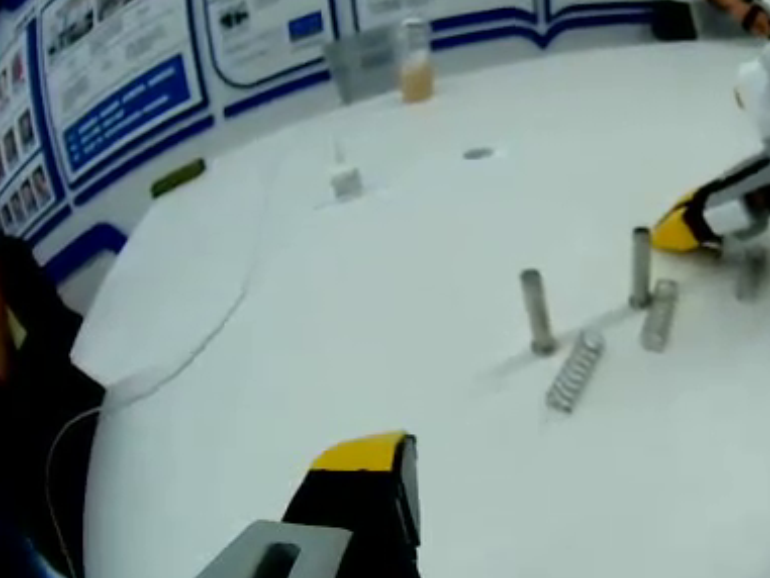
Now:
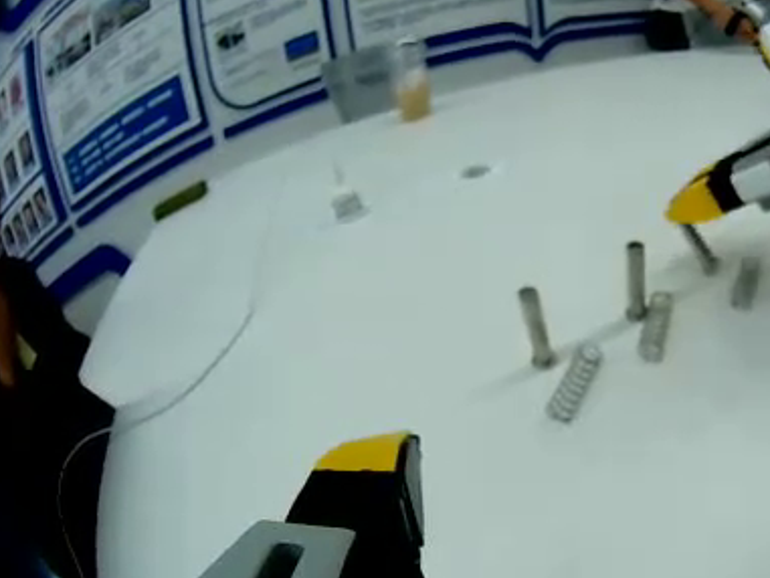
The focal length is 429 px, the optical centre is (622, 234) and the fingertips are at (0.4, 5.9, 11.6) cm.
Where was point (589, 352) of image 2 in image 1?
[590, 340]
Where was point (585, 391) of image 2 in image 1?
[586, 380]
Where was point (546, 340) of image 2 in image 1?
[547, 326]
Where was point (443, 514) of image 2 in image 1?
[438, 506]
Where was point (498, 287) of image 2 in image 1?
[497, 270]
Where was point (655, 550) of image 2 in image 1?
[655, 547]
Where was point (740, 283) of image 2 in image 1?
[746, 275]
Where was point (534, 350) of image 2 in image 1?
[534, 336]
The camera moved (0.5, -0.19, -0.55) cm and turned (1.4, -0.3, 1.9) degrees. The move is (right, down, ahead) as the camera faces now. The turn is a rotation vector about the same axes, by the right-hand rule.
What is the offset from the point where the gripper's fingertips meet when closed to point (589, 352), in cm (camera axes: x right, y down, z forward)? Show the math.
Same point in image 1: (590, 340)
Lens distortion: small
Without the rotation = (590, 340) rotated by (-1.4, 0.3, -1.9) degrees = (596, 352)
Disparity in x = 596 − 589 = 7 px, too small to triangulate
Estimated depth ≈ 26.0 cm
Right of the camera ≈ -2.1 cm
Down from the camera ≈ 7.4 cm
Offset = (right, down, depth) − fingertips = (-2.1, 7.4, 26.0) − (0.4, 5.9, 11.6) = (-2.5, 1.5, 14.4) cm
Between the fingers? no
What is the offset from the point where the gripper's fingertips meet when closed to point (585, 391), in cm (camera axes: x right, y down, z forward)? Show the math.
Same point in image 1: (586, 380)
Lens distortion: small
Without the rotation = (586, 380) rotated by (-1.4, 0.3, -1.9) degrees = (593, 393)
Disparity in x = 593 − 585 = 8 px, too small to triangulate
Estimated depth ≈ 24.1 cm
Right of the camera ≈ -2.2 cm
Down from the camera ≈ 9.3 cm
Offset = (right, down, depth) − fingertips = (-2.2, 9.3, 24.1) − (0.4, 5.9, 11.6) = (-2.6, 3.4, 12.5) cm
Between the fingers? no
